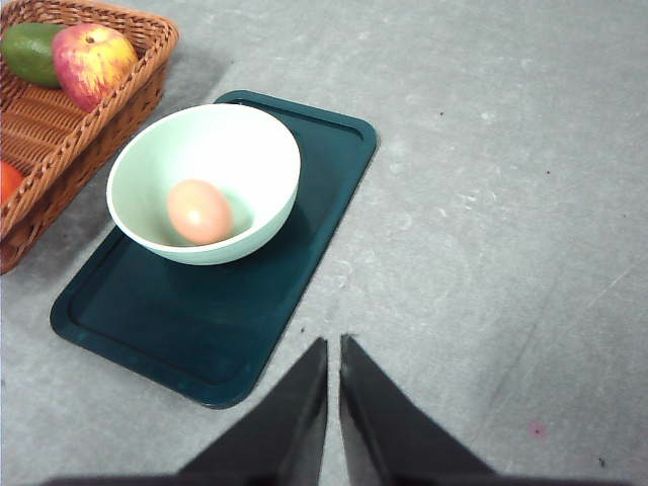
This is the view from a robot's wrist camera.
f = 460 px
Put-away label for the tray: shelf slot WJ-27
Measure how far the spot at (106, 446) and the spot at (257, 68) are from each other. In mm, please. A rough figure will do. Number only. 366
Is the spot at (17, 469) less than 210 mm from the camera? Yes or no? No.
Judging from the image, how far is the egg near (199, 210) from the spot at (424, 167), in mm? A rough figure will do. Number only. 189
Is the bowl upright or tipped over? Upright.
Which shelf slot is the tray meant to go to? WJ-27
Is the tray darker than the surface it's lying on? Yes, it's darker.
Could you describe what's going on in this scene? A pale green bowl holding a brown egg sits on a dark green tray on a grey surface. To the left is a brown woven basket with a red and yellow fruit, a green item and part of something red. The dark tips of a gripper reach in from the bottom edge.
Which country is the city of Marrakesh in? Morocco
